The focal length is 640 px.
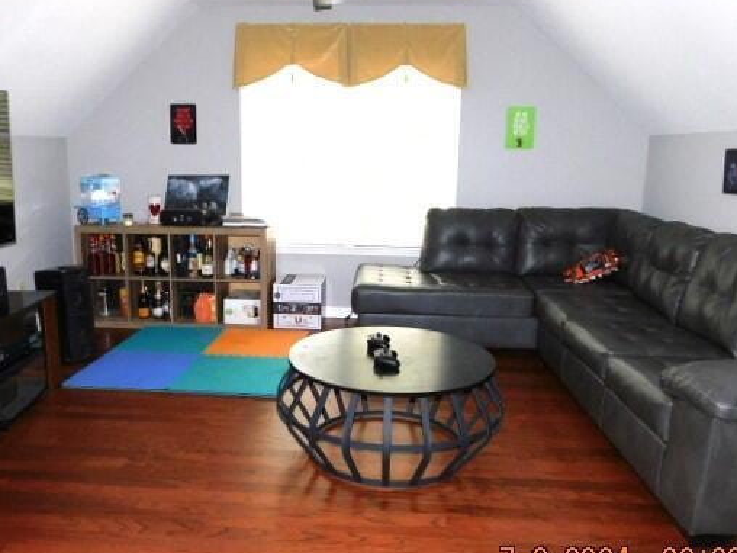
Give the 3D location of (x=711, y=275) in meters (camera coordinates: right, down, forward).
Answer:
(1.65, -0.01, 3.17)

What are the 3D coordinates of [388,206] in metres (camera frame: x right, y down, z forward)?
(0.15, -0.54, 5.03)

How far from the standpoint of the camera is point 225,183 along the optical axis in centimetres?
495

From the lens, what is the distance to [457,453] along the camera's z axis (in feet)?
9.21

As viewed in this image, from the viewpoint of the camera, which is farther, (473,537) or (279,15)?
(279,15)

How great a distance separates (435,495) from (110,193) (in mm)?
3466

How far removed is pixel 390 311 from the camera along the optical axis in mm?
4045

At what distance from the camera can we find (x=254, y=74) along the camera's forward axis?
15.5 feet

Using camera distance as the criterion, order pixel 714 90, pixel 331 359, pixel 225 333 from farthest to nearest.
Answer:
1. pixel 225 333
2. pixel 714 90
3. pixel 331 359

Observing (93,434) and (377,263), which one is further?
(377,263)

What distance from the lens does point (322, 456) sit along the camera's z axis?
2.57 meters

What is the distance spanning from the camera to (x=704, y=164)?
3995mm

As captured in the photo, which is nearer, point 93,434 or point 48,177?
point 93,434

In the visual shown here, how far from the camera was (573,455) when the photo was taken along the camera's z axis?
113 inches

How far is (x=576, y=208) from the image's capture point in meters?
4.75

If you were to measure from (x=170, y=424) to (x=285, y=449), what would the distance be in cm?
63

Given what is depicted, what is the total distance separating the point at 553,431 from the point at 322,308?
2264mm

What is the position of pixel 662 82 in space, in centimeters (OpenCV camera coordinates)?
(177, -117, 398)

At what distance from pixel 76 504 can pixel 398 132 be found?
11.5 feet

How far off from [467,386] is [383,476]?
48cm

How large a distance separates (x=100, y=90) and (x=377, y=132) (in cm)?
210

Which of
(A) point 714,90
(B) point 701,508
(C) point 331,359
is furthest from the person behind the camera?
(A) point 714,90

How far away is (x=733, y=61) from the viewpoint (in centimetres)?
323
